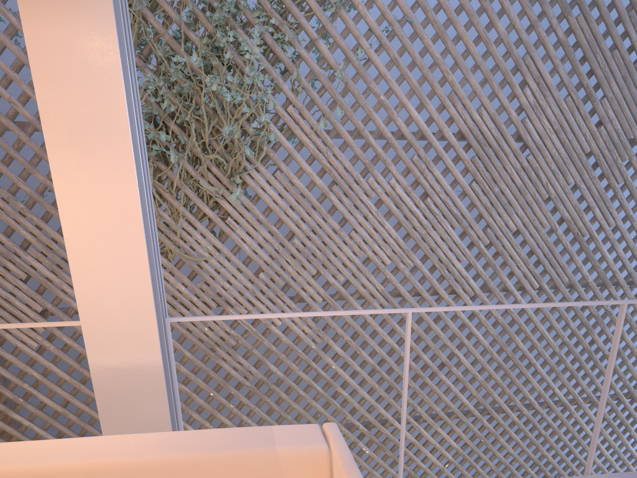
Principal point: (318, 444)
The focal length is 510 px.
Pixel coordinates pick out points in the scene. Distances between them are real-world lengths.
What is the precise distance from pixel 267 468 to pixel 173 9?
7.54 feet

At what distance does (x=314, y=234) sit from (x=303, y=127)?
46cm

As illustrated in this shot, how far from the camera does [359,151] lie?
8.14ft

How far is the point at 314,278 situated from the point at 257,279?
318 mm

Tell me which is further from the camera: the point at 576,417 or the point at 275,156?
the point at 576,417

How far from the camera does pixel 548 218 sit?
287cm

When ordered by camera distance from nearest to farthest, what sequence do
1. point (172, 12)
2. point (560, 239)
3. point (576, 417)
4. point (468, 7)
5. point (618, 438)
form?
point (172, 12) < point (468, 7) < point (560, 239) < point (576, 417) < point (618, 438)

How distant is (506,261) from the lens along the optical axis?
9.52 ft

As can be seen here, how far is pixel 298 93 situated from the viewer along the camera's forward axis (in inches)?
93.6

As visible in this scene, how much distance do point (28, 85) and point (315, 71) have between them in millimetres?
1206

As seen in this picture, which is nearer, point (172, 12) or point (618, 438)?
point (172, 12)

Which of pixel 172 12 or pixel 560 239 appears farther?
pixel 560 239

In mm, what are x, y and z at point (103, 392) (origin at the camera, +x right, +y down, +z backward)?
(-458, -112, -1091)

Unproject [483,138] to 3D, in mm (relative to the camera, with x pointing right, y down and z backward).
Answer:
(843, -1563, -2612)

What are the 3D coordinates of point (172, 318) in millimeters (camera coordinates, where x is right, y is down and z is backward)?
(-327, -282, -1148)

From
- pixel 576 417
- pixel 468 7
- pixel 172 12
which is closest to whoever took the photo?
pixel 172 12

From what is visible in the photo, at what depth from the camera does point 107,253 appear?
99 centimetres

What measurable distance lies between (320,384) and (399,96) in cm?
222

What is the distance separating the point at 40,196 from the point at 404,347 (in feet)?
9.25

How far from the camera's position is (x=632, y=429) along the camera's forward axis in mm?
3625

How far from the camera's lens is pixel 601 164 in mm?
2825

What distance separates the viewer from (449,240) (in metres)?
2.76

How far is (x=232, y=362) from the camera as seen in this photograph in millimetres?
2717
